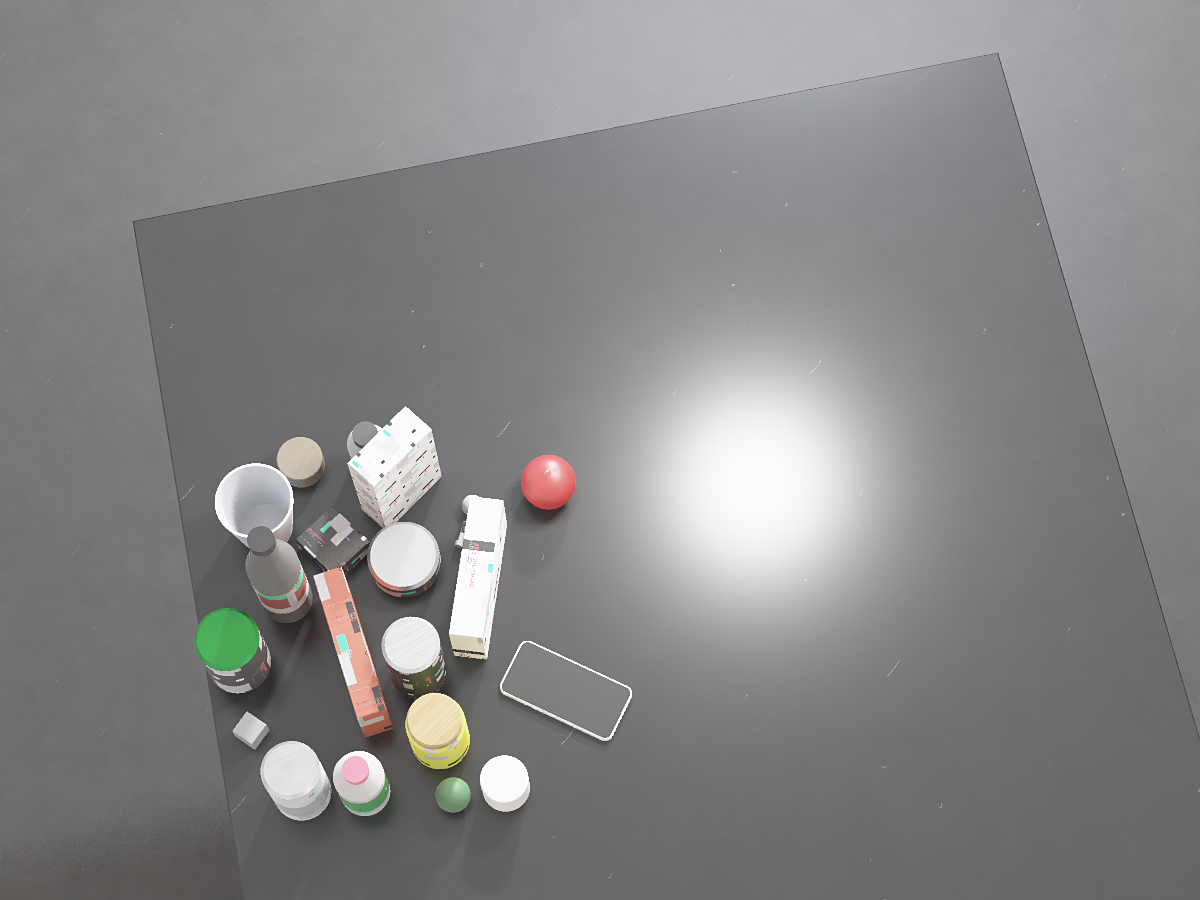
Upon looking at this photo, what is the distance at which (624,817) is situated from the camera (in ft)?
9.760

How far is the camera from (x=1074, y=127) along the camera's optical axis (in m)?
4.002

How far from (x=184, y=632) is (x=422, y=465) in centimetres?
85.8

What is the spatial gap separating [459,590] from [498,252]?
0.474 m

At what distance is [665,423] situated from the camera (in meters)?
3.136

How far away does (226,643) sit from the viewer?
2937 mm

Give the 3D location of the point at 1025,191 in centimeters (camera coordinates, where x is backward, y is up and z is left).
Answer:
(-323.3, 32.1, -52.9)

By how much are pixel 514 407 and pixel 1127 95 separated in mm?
1361

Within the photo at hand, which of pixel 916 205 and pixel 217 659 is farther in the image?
pixel 916 205

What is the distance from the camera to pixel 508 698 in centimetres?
302.4

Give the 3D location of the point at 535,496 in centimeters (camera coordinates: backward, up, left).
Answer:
(-305.8, -5.5, 7.6)

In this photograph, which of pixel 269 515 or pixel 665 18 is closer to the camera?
pixel 269 515

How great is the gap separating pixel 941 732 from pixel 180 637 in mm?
1247

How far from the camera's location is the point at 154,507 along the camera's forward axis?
3.814m

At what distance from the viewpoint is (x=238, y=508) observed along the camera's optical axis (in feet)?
10.087

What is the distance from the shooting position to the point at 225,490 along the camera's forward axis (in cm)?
302.3

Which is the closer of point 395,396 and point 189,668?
point 395,396
